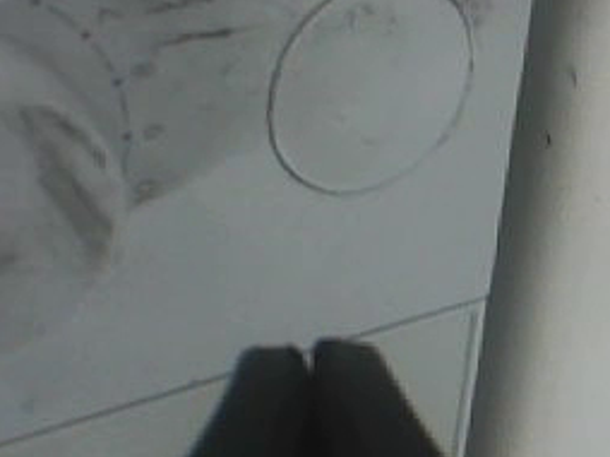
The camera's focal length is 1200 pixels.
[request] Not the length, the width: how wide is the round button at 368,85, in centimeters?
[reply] Something like 3.5 centimeters.
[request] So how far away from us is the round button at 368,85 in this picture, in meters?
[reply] 0.178 meters or so.
